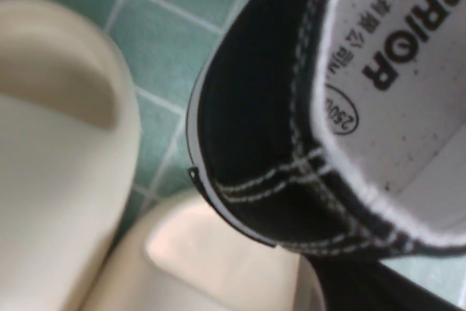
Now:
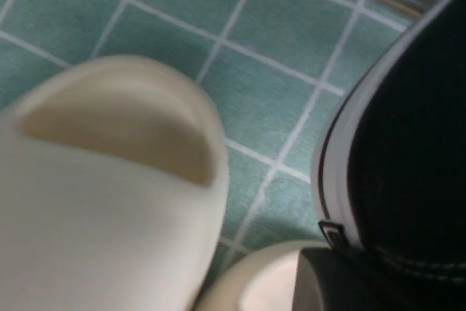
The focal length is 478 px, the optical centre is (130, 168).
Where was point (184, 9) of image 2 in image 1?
out of view
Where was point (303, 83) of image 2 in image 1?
[208, 33]
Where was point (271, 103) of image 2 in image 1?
[178, 50]
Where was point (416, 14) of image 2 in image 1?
out of view
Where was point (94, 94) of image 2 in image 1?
[1, 39]
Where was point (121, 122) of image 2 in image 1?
[31, 68]
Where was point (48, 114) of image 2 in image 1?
out of view
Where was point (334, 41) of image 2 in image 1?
out of view
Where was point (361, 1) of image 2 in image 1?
out of view
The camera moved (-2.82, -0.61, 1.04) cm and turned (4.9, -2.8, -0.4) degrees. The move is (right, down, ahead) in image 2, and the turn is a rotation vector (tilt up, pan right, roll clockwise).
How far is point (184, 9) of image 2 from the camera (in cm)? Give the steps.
Match in image 1: out of view, so can't triangulate
Estimated depth: about 21.4 cm
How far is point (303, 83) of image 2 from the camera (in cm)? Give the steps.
Match in image 1: (208, 33)
Lens distortion: small
With the camera's turn undone = (208, 33) rotated by (-4.9, 2.8, 0.4) degrees = (231, 76)
Shift in x = 231 - 303 = -72 px
Pixels from centre = 231 - 130 = 101 px
Depth = (focal length * move right - pixels from centre * move ahead) / shift = (478 * (-2.82) - 101 * 1.04) / (-72) = (-1347.96 - 105.04) / (-72) = -1453 / (-72) = 20.2 cm
